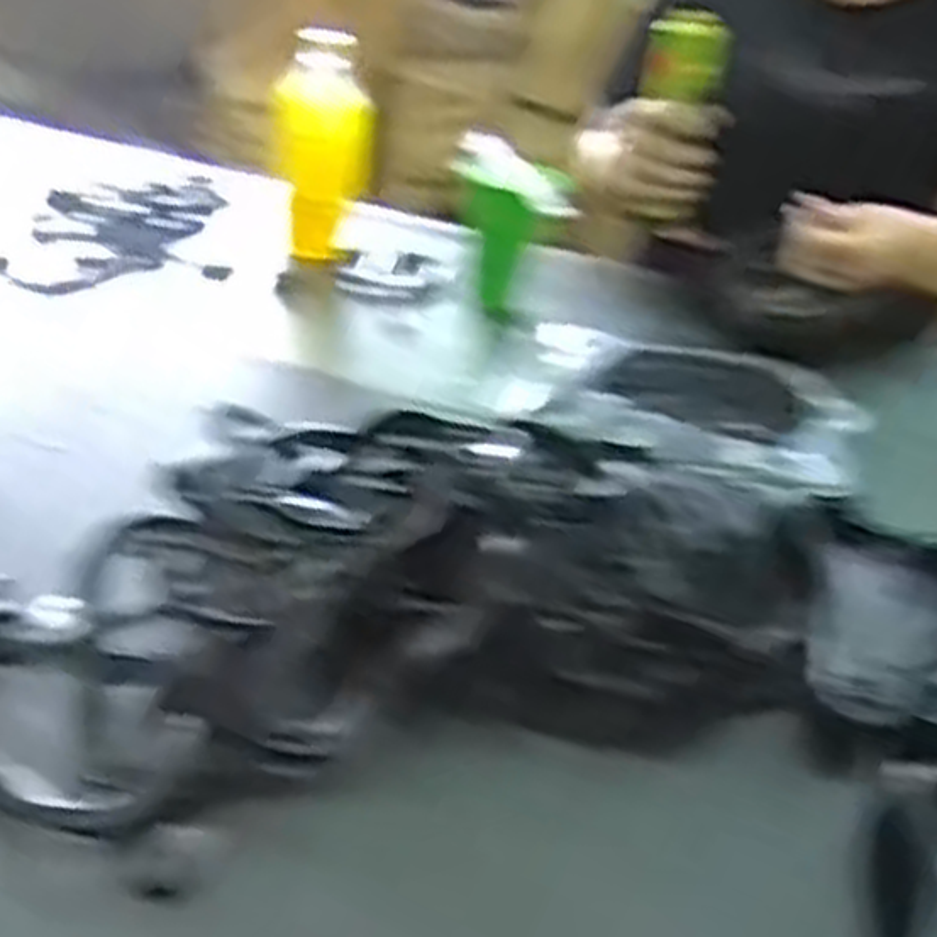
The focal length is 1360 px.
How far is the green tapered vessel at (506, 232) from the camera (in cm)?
131.4
